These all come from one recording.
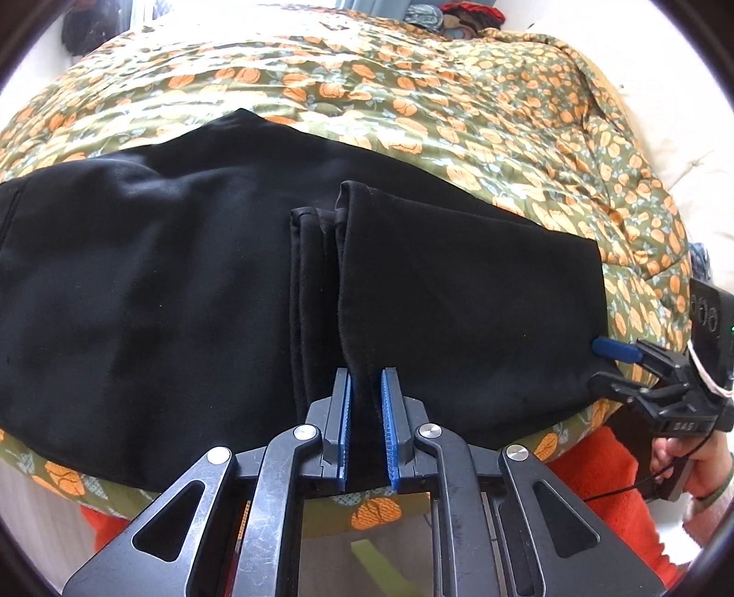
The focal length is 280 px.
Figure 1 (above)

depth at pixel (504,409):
5.4 in
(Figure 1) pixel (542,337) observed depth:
6.8 in
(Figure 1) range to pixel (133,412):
3.3 in
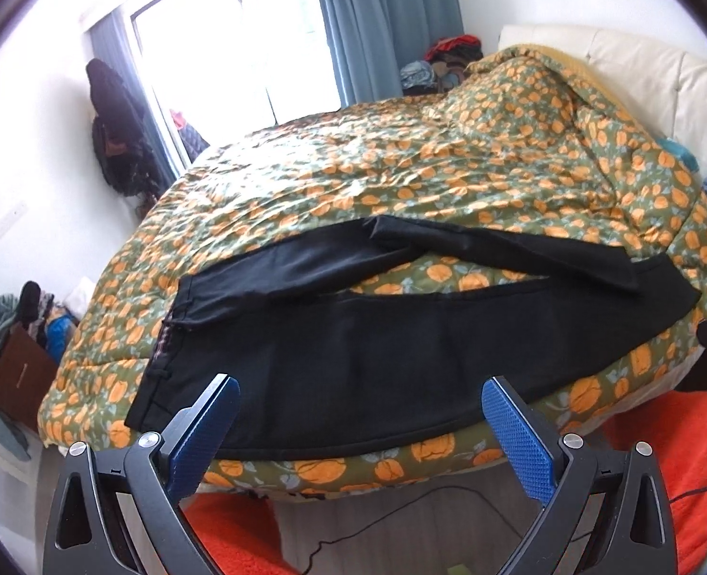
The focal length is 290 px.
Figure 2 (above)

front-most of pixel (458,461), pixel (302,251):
Pixel (458,461)
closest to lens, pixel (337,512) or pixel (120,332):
Pixel (120,332)
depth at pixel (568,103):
26.2 in
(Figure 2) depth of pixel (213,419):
3.4 in
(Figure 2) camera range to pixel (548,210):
20.2 in
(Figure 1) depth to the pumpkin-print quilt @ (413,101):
13.2 in
